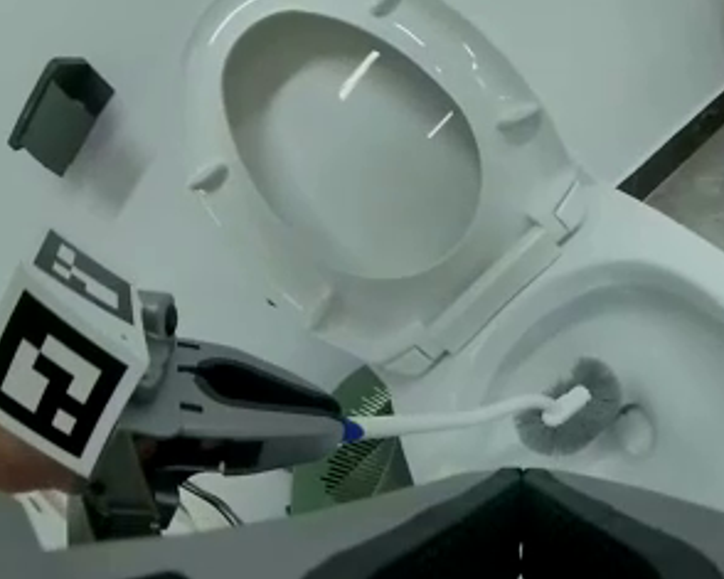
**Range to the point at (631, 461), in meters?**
0.375 m.

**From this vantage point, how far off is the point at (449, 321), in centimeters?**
40.8 cm.

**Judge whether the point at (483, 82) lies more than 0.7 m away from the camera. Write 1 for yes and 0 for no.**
0

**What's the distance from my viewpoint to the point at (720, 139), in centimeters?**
63.9 cm.

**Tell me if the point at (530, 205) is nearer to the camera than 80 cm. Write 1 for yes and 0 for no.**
1

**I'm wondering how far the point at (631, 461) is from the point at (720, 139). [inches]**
36.3 in.

